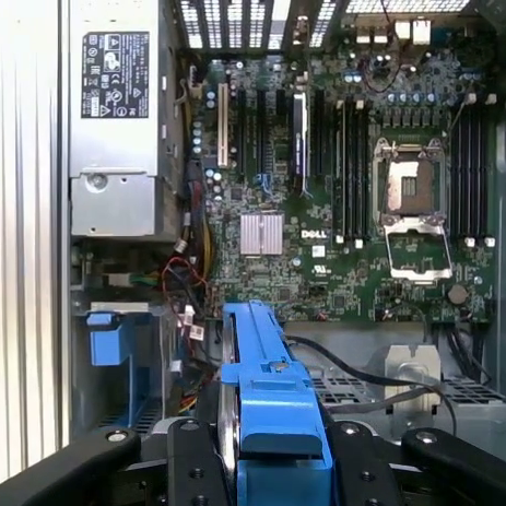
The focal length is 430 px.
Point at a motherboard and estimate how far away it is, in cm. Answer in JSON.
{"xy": [346, 161], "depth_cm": 46.0}
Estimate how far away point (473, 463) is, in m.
0.085
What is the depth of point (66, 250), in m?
0.320
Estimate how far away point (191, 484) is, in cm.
7.7
